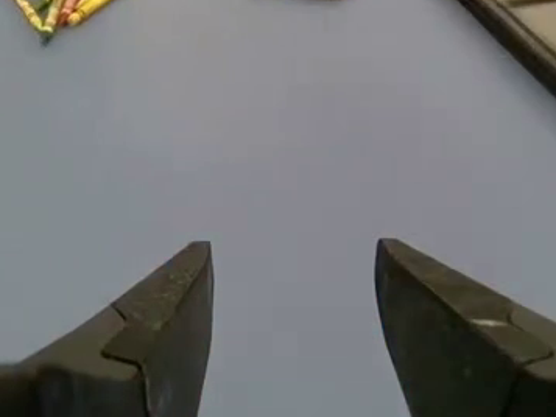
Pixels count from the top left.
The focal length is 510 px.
point (78, 28) z distance from camera	41.1 cm
estimated depth of point (268, 294)	27.6 cm
distance from camera to point (483, 162)	34.8 cm
nearer to lens (point (162, 171) / point (97, 385))	point (97, 385)
est. distance point (162, 171) to point (78, 28)	18.3 cm
point (505, 213) camera distance	32.3 cm
line length point (268, 294) to point (284, 175)	8.6 cm
